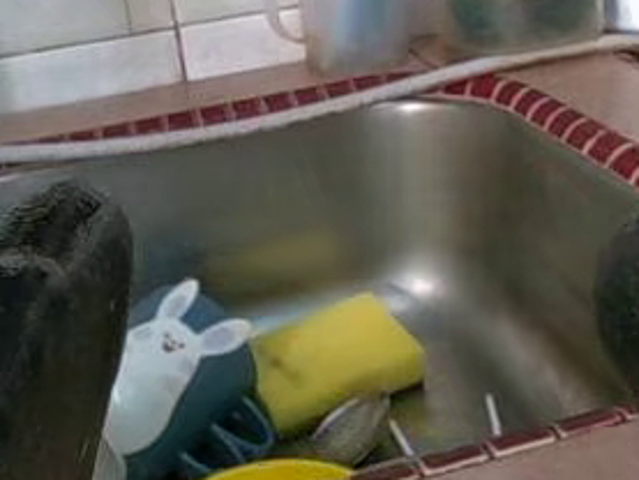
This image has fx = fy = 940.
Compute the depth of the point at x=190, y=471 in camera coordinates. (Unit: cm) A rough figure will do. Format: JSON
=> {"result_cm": 48}
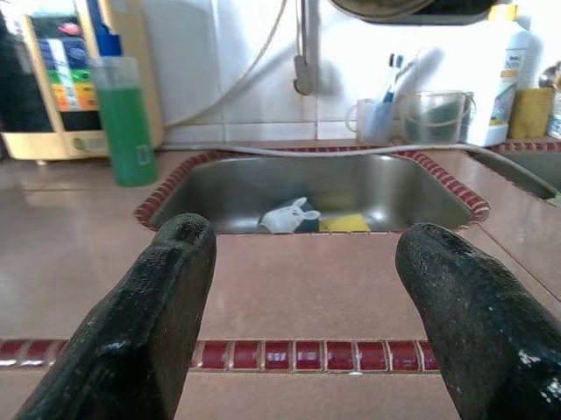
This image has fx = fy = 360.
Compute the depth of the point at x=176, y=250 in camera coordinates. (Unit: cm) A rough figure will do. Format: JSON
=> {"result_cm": 8}
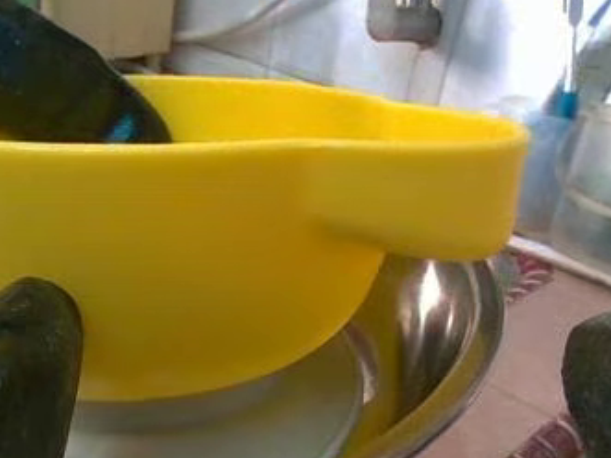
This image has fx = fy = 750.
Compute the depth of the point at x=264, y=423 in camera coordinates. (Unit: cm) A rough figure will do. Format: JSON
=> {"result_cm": 16}
